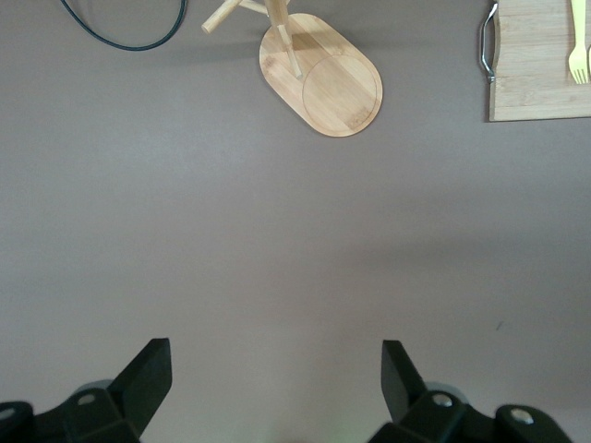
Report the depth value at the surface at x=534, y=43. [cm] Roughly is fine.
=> 55 centimeters
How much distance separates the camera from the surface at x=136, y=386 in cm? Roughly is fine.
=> 12 centimeters
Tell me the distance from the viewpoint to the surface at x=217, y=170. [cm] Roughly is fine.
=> 61 centimeters
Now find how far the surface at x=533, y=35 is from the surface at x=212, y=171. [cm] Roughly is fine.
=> 55 centimeters
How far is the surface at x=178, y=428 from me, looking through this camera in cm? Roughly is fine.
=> 70 centimeters
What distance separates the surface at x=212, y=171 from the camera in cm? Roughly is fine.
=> 61 centimeters
